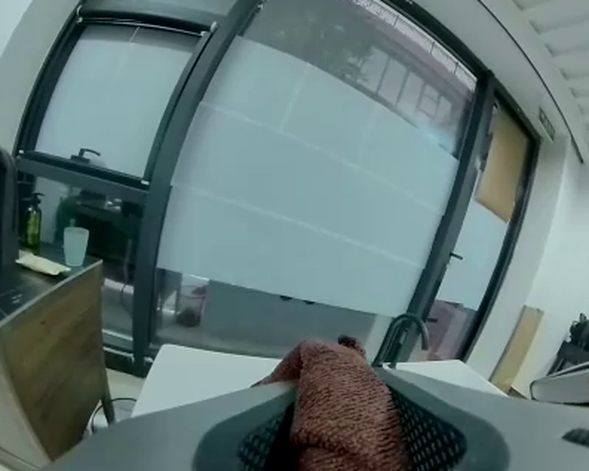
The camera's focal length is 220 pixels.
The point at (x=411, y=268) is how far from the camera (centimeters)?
Approx. 129.9 centimeters

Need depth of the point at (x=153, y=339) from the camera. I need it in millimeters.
Approx. 1093 millimeters

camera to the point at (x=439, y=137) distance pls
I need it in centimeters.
Approx. 121.0 centimeters

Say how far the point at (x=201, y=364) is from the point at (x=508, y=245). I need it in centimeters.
Approx. 231.7 centimeters

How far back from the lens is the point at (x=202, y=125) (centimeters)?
Approx. 99.2 centimeters

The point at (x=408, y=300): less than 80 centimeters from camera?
No

